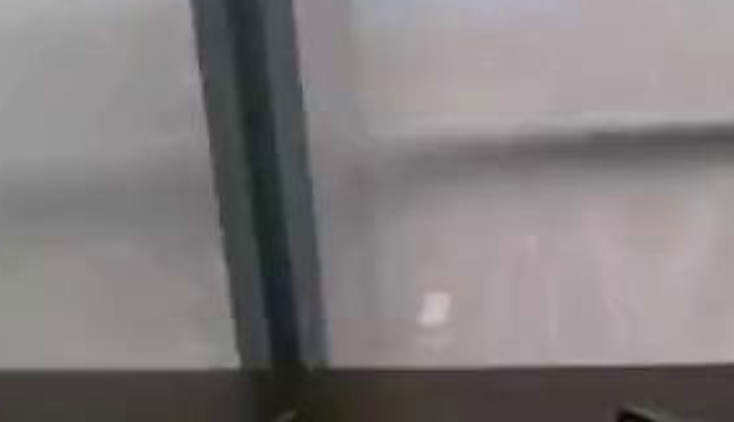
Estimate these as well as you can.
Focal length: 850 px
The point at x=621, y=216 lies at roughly thirty-two inches from the camera.
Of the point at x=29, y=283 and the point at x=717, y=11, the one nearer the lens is the point at x=717, y=11.
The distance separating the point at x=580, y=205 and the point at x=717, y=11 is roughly nine inches.
